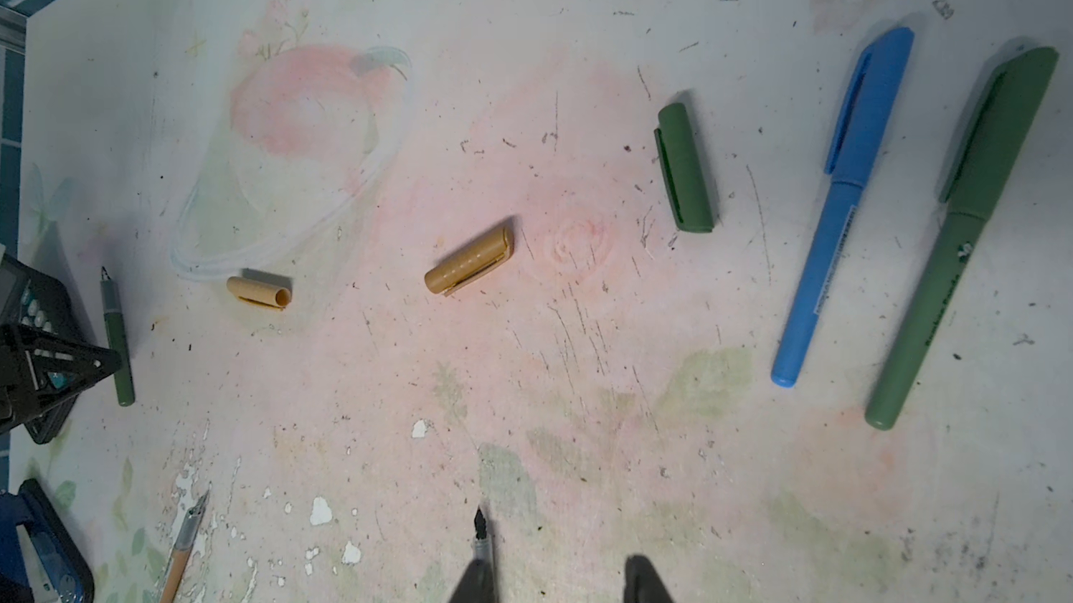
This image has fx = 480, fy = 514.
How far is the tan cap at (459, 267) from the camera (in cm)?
27.4
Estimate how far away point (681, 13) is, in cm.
23.5
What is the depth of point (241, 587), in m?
0.354
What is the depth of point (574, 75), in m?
0.258
